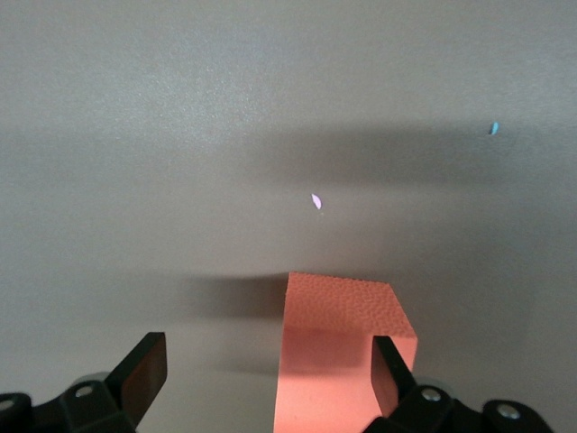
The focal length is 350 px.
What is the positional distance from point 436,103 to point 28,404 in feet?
0.67

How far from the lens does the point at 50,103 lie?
0.622ft

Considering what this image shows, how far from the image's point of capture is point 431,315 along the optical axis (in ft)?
0.70

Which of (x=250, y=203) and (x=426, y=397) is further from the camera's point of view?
(x=250, y=203)

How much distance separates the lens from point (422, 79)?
178 millimetres

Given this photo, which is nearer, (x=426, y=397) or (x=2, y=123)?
(x=426, y=397)

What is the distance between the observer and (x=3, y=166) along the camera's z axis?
0.657ft

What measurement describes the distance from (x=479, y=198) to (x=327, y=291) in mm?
99

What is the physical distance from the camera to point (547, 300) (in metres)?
0.21

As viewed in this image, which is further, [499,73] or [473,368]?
[473,368]

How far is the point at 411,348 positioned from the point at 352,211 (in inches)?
3.08

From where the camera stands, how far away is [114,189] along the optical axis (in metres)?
0.20

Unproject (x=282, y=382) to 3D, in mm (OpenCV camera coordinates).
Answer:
(-4, 75, 160)

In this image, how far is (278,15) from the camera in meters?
0.17

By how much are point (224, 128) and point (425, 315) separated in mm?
162

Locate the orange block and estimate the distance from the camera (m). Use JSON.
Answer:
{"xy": [343, 346], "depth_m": 0.155}

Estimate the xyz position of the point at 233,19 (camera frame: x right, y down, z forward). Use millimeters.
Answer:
(-29, -101, 175)

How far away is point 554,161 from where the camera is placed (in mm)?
186
